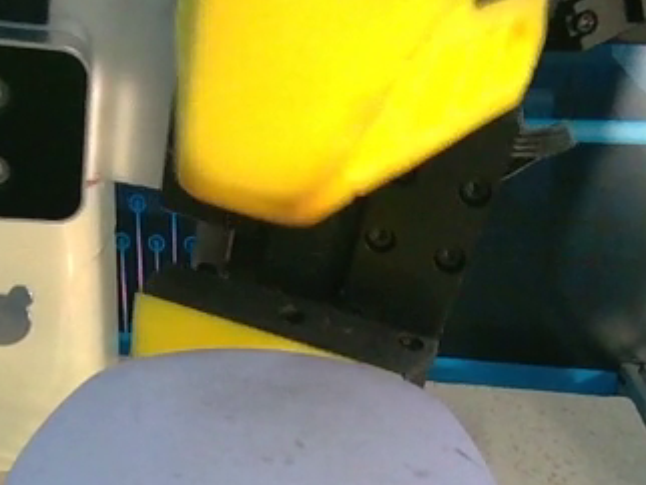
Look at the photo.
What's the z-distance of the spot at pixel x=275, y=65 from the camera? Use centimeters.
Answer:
8.4
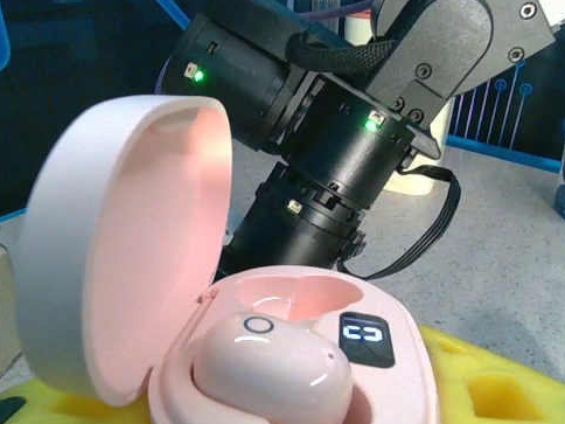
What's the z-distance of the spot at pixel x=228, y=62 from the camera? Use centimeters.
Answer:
20.6
